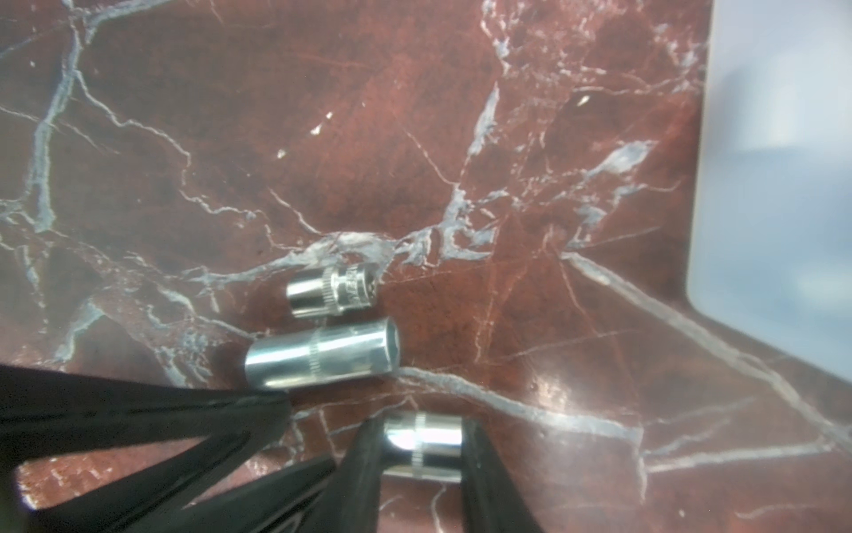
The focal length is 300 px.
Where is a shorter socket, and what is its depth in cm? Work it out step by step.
Pixel: (329, 291)
Edge pixels: (286, 296), (376, 286)
Apparent span = √((376 - 286)² + (296 - 286)²) = 91 px
Physical span ≈ 3.2 cm
Distance from the camera = focal length × physical span / apparent span = 300 × 3.2 / 91 = 10.5 cm
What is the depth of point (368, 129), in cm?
10.4
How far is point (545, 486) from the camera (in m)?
0.102
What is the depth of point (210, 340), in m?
0.116
